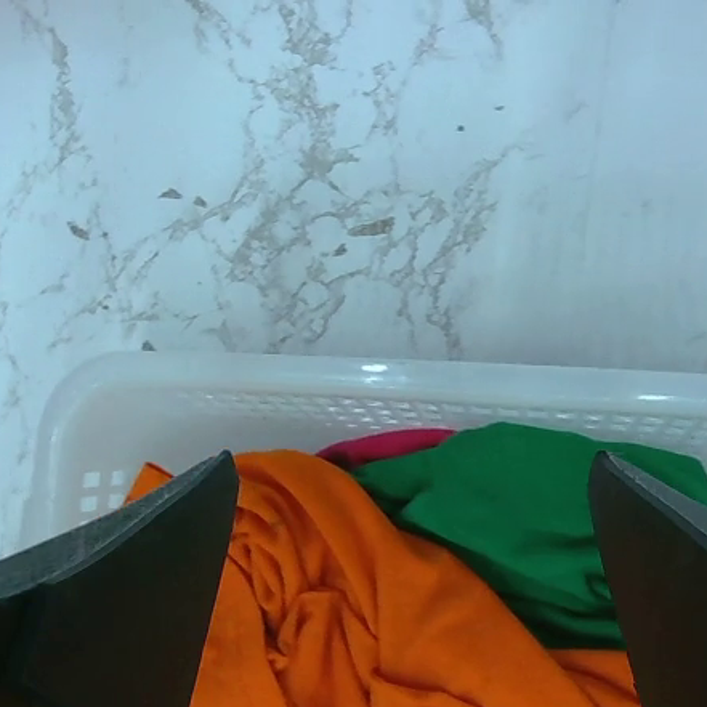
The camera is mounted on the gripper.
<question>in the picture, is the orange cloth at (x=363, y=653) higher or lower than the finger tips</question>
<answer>Lower</answer>
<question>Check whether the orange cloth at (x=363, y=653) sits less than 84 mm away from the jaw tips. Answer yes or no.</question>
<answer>No</answer>
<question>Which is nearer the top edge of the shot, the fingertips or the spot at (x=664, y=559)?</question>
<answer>The fingertips</answer>
